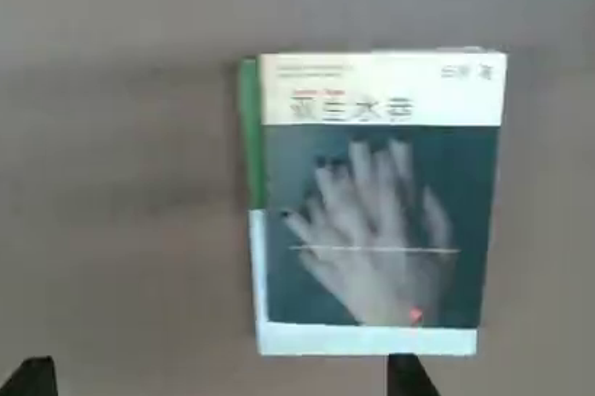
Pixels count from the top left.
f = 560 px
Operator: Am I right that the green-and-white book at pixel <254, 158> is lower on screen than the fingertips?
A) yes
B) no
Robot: B)
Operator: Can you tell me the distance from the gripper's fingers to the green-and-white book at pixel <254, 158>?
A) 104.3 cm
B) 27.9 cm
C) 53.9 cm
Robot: B)
